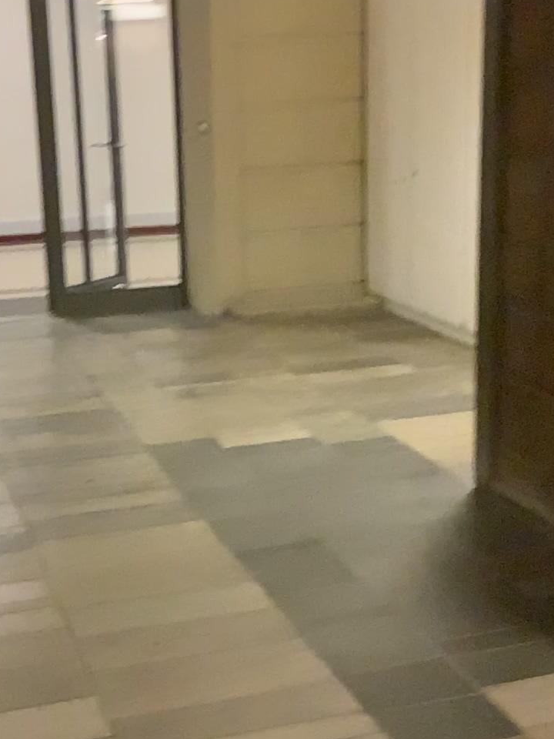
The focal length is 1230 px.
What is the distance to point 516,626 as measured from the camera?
341cm

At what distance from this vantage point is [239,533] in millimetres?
4073

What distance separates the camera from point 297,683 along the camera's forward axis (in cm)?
309

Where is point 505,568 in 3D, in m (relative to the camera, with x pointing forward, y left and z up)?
(3.78, -0.69, -0.60)

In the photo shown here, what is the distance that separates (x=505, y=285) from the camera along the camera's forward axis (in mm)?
4161

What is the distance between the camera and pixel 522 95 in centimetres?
394

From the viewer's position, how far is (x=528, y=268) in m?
4.06

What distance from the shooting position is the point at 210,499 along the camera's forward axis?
14.4ft

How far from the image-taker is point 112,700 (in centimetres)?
301

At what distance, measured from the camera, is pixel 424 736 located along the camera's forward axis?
9.34 feet
